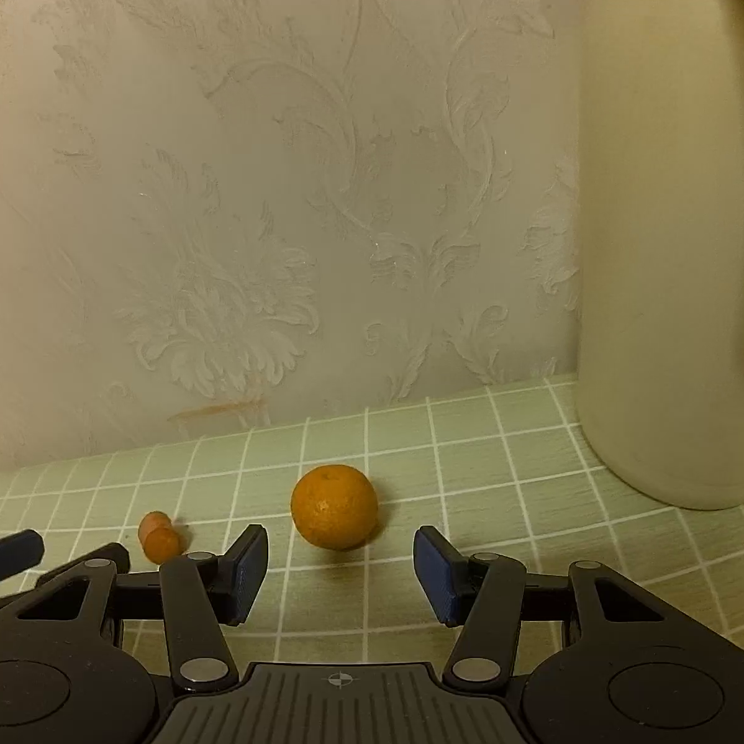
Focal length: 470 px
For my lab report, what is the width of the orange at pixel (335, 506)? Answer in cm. 3.9 cm.
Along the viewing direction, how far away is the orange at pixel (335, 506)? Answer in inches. 7.7 in.
